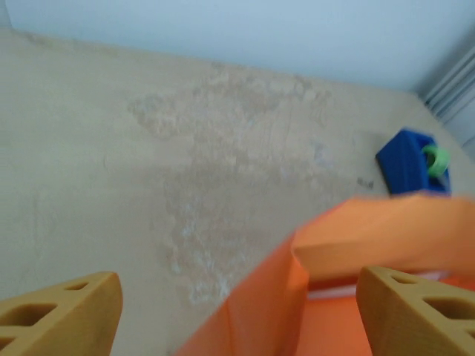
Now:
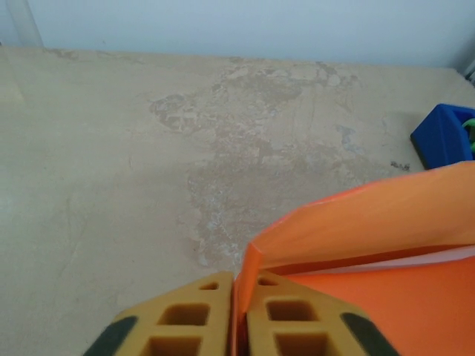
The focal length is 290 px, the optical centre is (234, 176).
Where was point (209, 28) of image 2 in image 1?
[193, 30]
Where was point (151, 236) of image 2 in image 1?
[123, 241]
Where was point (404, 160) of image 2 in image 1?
[368, 179]
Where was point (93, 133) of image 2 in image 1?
[65, 128]
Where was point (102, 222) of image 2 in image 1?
[71, 224]
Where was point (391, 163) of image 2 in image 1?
[357, 181]
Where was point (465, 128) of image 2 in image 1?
[424, 153]
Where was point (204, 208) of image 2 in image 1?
[179, 215]
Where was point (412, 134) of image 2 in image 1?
[377, 154]
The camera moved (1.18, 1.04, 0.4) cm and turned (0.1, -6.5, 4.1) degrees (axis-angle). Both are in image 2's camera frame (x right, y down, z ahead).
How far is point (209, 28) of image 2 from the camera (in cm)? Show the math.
Same point in image 1: (193, 30)
Lens distortion: small
Without the rotation = (193, 30) rotated by (-0.1, 6.5, -4.1) degrees = (216, 34)
Shift in x = 216 - 209 = 7 px, too small to triangulate
Estimated depth ≈ 52.9 cm
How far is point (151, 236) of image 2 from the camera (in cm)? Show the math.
Same point in image 1: (123, 241)
Lens distortion: small
Without the rotation = (123, 241) rotated by (-0.1, 6.5, -4.1) degrees = (164, 246)
Shift in x = 164 - 151 = 13 px
Pixels from centre = 164 - 234 = -70 px
Depth = (focal length · move right - pixels from centre · move ahead) / shift = (290 · 1.18 - (-70) · 0.4) / 13 = (342.2 - (-28)) / 13 = 370.2 / 13 = 28.5 cm
